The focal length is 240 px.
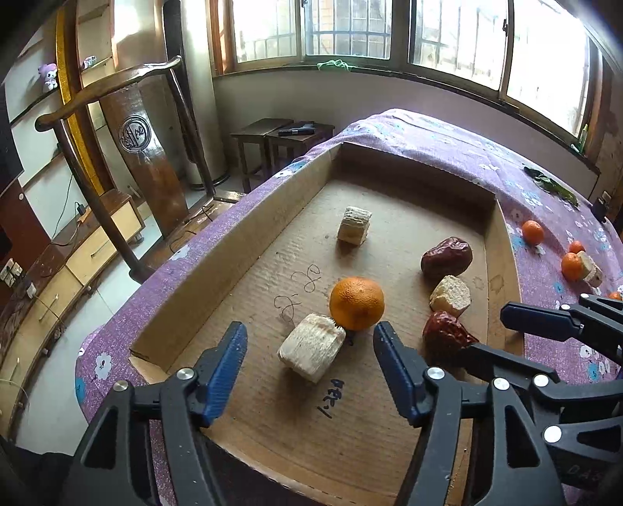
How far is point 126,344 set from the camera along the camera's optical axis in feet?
0.441

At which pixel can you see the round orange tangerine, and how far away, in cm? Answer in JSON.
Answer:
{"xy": [356, 303], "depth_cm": 12.9}

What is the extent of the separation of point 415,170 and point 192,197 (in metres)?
1.771

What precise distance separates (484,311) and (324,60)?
1.652m

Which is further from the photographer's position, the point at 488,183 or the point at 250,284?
the point at 488,183

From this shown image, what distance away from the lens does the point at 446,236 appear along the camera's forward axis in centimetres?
21.4

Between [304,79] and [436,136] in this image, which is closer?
[436,136]

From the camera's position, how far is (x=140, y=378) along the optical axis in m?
0.118

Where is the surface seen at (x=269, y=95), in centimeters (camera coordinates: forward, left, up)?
(133.9, 28.4, 114.5)

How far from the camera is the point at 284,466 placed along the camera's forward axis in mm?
86

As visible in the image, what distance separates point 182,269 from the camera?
18.5 cm

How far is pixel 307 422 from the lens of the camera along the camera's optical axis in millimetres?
111

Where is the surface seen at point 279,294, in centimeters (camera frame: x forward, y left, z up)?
(16.6, 2.2, -2.2)

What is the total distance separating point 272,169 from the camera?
4.597 feet

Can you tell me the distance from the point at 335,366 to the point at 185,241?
23.79 inches

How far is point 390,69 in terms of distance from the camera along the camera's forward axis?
3.286 feet

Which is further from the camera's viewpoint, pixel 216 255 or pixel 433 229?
pixel 433 229

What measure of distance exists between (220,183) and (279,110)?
760 mm
